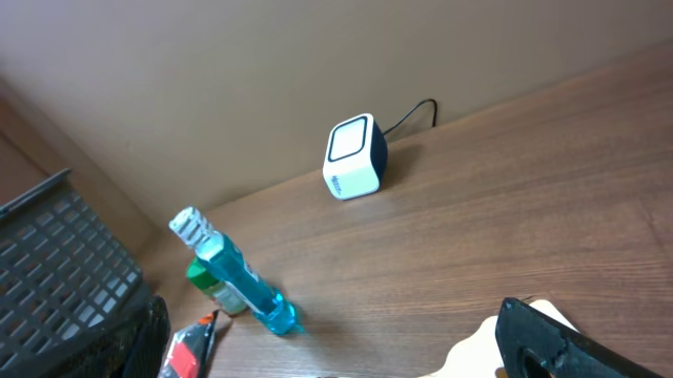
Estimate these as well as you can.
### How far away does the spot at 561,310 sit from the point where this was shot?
Roughly 25.1 centimeters.

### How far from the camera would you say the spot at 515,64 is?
Roughly 51.5 centimeters.

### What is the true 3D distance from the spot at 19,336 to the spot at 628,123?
Roughly 82.3 centimeters.

